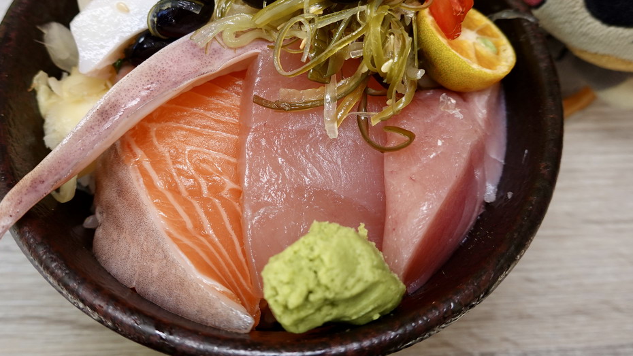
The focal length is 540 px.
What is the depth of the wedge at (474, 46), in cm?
14.3
